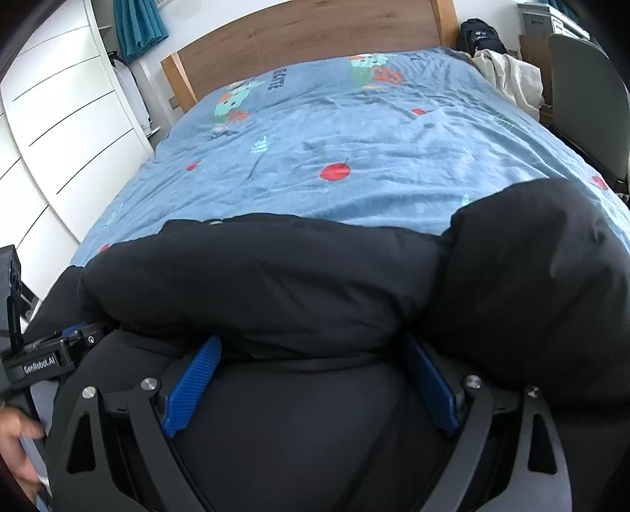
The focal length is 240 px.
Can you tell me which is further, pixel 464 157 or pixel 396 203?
pixel 464 157

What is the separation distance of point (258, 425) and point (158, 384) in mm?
46

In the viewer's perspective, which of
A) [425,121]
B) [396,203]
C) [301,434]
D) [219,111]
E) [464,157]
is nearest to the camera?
[301,434]

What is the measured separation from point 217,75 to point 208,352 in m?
1.431

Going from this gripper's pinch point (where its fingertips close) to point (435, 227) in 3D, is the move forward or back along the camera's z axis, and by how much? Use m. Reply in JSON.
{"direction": "forward", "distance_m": 0.074}

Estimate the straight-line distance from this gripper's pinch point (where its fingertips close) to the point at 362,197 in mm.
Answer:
171

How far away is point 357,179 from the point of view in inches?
10.93

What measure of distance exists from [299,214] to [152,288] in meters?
0.187

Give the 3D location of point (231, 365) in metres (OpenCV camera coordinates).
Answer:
(-0.041, 0.052, 0.114)

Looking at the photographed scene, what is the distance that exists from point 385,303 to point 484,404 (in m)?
0.062

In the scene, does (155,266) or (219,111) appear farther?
(219,111)

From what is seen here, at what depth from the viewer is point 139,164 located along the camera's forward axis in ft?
3.514

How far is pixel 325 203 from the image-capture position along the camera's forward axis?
263mm

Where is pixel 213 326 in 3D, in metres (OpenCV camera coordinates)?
(-0.044, 0.028, 0.101)

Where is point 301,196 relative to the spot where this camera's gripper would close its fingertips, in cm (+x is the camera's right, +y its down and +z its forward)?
(-1.3, -12.0, 15.6)

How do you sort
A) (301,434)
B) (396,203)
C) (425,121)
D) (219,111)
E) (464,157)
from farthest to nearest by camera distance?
(219,111), (425,121), (464,157), (396,203), (301,434)

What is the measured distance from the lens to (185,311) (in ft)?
0.325

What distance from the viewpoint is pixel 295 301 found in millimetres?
99

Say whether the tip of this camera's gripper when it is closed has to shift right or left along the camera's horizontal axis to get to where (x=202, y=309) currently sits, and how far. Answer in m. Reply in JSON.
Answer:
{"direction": "left", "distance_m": 0.049}

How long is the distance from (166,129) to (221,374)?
5.817 ft

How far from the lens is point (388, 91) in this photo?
0.535 meters

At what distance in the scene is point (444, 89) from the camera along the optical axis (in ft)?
1.653

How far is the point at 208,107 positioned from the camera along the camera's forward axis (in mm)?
823

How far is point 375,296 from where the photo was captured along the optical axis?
0.333 ft

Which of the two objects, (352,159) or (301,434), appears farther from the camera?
(352,159)

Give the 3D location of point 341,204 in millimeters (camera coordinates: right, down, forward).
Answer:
(32, -65, 252)

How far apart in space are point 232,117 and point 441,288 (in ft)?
2.978
